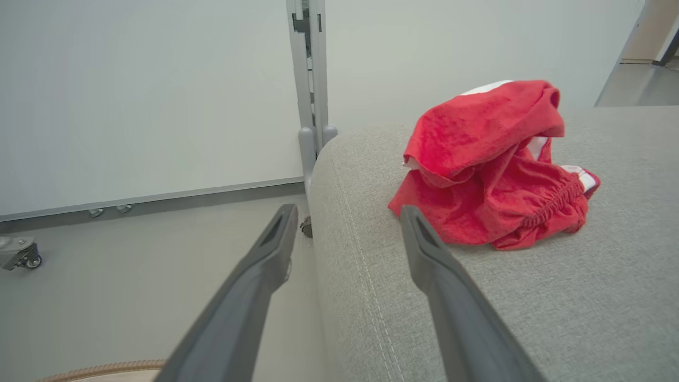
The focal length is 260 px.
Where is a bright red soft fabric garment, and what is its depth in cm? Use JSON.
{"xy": [491, 192], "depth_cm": 20.0}
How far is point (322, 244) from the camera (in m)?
0.329
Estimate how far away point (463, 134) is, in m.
0.189
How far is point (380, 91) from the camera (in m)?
0.696
